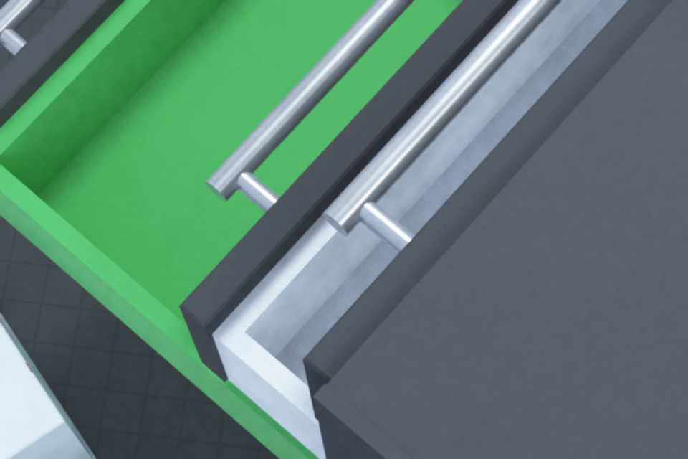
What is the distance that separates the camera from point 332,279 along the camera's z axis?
0.806 metres

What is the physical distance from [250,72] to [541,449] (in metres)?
0.367

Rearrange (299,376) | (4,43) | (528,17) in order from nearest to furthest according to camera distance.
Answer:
(528,17) → (299,376) → (4,43)

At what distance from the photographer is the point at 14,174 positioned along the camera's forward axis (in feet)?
2.941

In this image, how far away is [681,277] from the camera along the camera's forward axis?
634mm

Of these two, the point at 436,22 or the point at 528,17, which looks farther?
the point at 436,22

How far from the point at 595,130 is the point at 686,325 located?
2.59 inches

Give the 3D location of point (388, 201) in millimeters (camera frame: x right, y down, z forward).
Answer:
(17, -10, 794)

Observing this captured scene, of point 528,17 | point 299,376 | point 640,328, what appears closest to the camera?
point 640,328

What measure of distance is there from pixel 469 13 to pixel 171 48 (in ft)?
0.706

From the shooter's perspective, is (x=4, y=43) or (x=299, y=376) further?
(x=4, y=43)

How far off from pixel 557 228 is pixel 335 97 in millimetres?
316

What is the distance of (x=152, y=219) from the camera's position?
3.048 feet

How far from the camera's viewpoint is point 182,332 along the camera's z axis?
2.773 feet

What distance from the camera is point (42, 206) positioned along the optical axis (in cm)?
86.3

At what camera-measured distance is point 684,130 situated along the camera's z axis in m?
0.647

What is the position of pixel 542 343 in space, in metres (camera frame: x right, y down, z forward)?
(0.058, 0.034, 0.629)

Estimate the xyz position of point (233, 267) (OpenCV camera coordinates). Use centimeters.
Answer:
(-3.8, 1.3, 74.2)

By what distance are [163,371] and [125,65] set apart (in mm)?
238

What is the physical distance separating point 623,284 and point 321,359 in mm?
92

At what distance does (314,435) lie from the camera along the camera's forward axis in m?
0.765

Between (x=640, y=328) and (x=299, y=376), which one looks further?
(x=299, y=376)

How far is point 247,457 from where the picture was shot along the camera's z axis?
1.089 m
